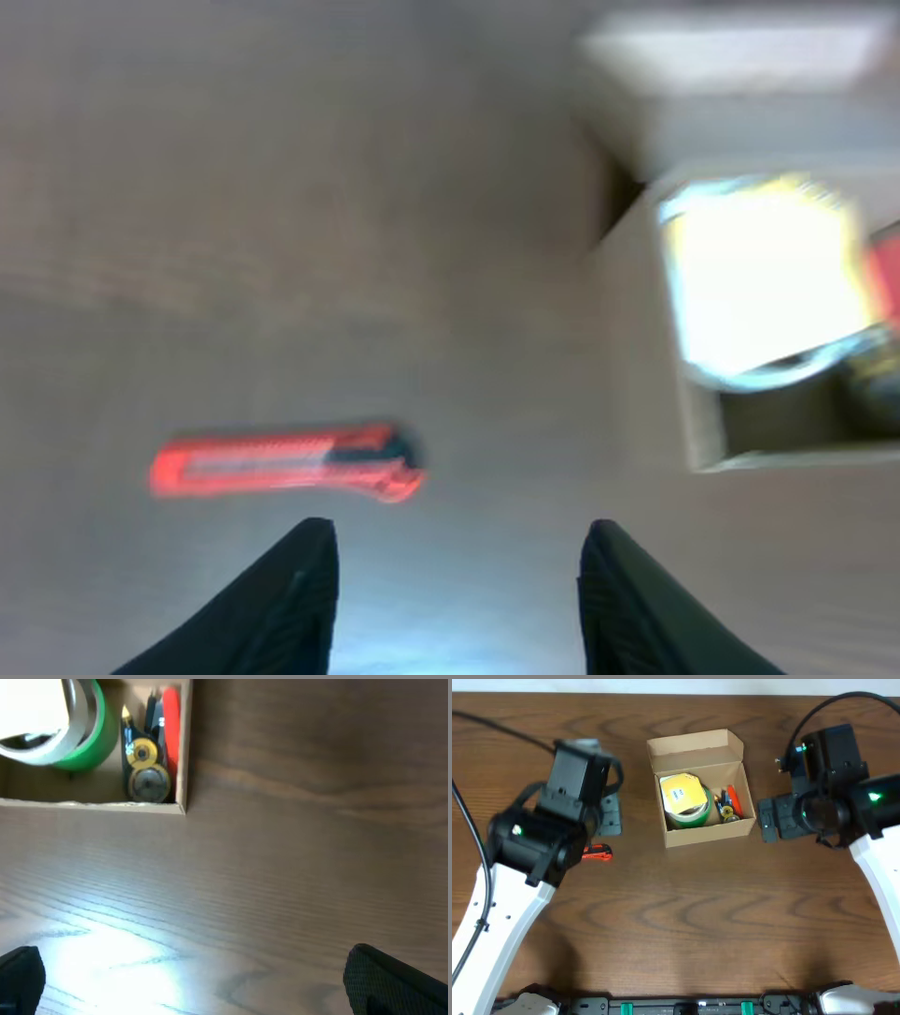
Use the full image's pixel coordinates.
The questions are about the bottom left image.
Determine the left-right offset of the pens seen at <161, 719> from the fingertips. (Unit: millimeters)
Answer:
32 millimeters left
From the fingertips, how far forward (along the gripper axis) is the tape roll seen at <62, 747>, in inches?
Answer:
About 8 inches
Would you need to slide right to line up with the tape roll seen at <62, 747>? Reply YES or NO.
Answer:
NO
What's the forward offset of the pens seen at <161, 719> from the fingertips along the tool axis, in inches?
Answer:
About 10 inches
